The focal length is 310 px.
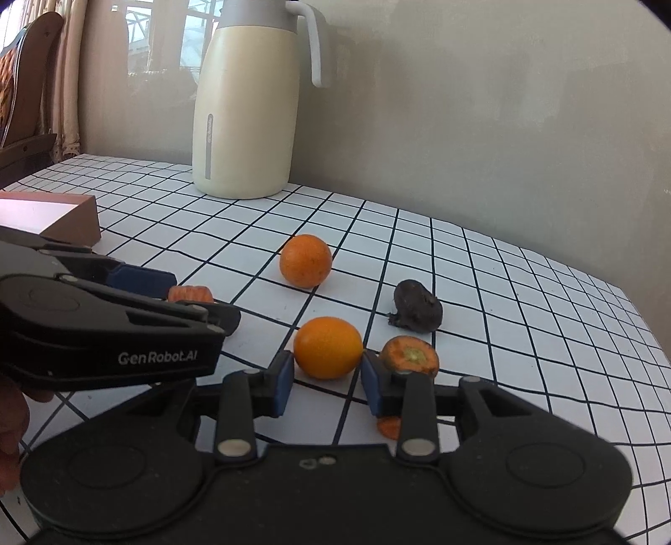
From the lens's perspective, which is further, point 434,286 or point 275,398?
point 434,286

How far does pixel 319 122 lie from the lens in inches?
16.29

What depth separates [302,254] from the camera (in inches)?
8.61

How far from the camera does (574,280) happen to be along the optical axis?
13.62 inches

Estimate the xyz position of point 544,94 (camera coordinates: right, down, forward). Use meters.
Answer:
(0.300, -0.264, 0.295)

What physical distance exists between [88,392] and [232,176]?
0.285 metres

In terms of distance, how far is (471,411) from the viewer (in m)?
0.071

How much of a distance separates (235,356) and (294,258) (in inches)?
3.21

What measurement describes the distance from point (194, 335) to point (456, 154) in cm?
41.4

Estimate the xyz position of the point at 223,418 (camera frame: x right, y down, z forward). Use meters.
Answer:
(-0.025, 0.032, 0.067)

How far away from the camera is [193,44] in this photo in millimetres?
382

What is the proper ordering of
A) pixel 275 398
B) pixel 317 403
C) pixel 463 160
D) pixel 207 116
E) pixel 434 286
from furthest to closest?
pixel 463 160
pixel 207 116
pixel 434 286
pixel 317 403
pixel 275 398

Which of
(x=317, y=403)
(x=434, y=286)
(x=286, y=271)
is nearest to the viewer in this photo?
(x=317, y=403)

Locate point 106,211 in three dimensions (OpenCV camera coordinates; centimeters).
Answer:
(-26.7, -8.8, 30.0)

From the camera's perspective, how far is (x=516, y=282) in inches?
12.01

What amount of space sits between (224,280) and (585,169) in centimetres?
50.0

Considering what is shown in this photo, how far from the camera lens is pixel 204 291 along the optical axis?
180 millimetres

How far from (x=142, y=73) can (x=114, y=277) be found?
0.552m

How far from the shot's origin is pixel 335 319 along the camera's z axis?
15.2cm

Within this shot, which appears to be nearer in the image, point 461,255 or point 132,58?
point 461,255

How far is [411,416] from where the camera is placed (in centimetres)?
7.0

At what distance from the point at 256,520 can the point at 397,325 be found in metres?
0.188

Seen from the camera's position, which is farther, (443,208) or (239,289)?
(443,208)
